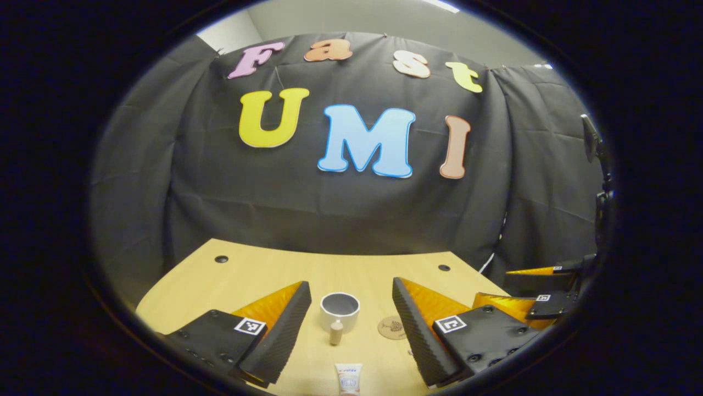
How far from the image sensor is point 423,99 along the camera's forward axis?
0.62m

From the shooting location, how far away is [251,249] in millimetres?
661

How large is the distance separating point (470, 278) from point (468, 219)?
0.33 m

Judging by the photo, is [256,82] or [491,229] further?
[491,229]

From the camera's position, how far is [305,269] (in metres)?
0.60

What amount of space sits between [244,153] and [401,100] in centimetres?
70.8

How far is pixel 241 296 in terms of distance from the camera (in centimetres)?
37.0

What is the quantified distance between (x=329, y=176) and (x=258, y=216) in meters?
0.35

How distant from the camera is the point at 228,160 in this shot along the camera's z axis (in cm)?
60.8

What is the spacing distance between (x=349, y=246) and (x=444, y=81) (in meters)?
1.04

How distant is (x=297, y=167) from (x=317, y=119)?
0.23 metres

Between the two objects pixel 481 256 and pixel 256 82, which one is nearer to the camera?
pixel 256 82

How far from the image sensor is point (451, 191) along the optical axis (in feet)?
2.38

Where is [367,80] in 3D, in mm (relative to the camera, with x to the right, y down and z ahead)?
(66, -588, 581)

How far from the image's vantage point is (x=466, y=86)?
590 mm

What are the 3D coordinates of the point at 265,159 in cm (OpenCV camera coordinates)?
(-34.7, -19.0, 63.1)

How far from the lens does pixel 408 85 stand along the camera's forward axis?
1.967ft

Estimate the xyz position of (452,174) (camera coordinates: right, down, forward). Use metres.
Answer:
(0.461, -0.138, 0.698)

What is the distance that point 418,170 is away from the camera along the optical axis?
27.30 inches

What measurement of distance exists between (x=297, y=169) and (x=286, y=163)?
5.4 cm
